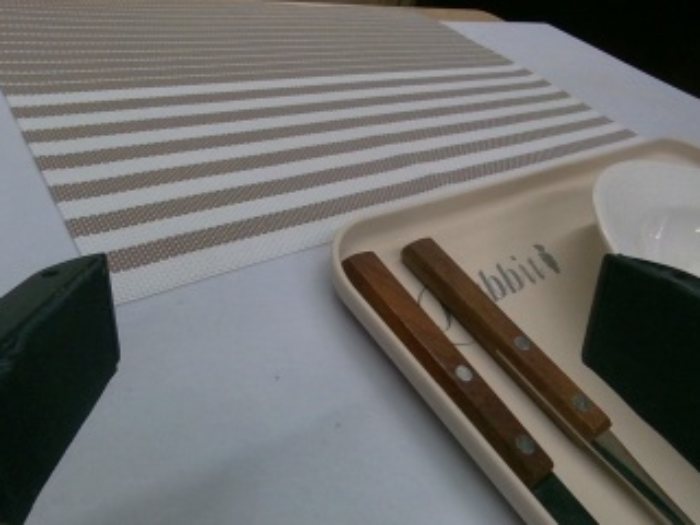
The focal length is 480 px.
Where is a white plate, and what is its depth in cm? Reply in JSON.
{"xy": [677, 213], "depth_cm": 25.5}
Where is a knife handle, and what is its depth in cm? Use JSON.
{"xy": [526, 364], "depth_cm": 17.2}
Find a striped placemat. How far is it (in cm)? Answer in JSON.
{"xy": [230, 123], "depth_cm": 26.9}
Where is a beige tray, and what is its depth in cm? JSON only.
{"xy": [523, 215], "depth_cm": 26.3}
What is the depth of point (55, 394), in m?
0.069
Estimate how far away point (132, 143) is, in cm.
23.4
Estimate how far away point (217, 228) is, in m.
0.204
